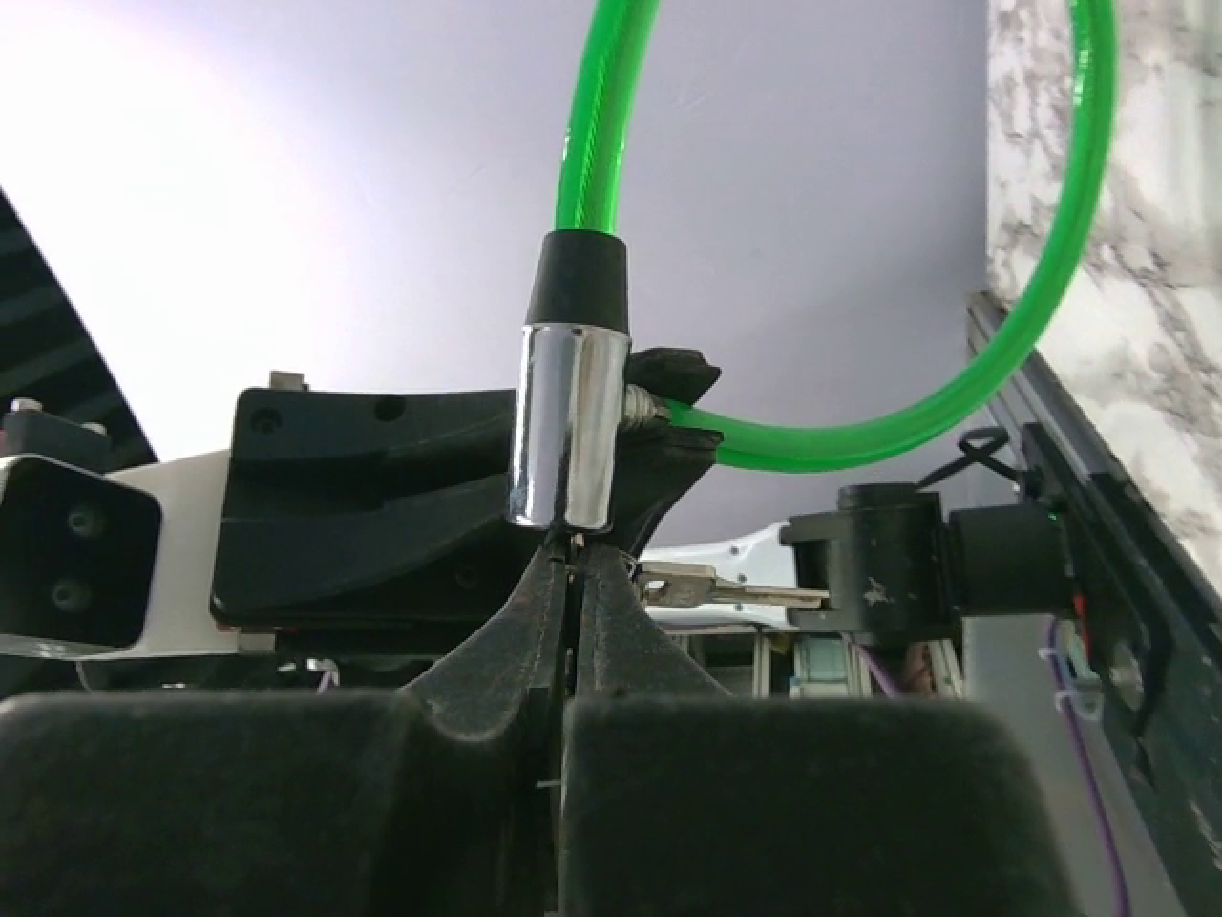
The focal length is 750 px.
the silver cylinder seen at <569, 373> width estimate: 1.9 cm.
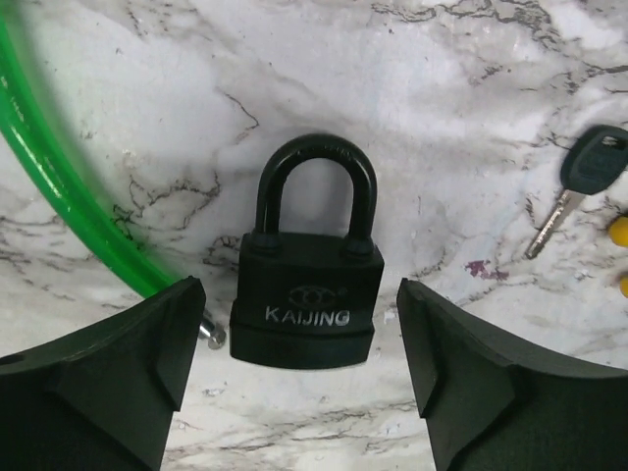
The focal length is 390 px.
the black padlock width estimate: 5.2 cm.
